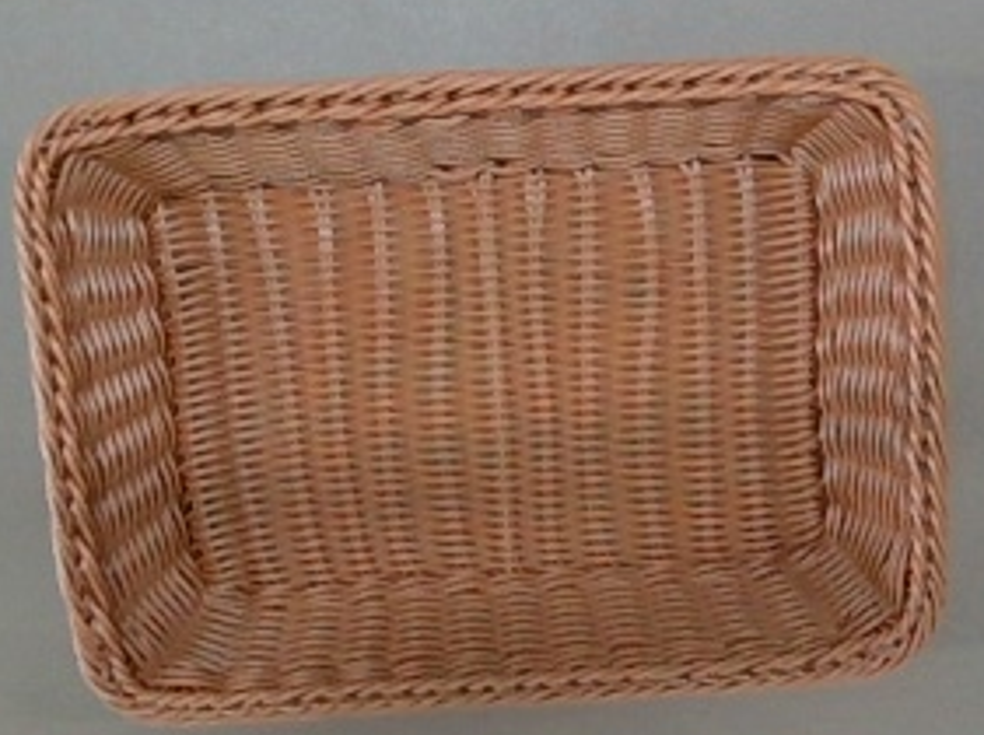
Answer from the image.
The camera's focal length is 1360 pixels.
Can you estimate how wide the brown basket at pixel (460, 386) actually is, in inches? 9.3 in.
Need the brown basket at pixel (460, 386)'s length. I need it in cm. 33.7 cm.
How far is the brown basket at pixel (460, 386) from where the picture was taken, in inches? 22.5 in.
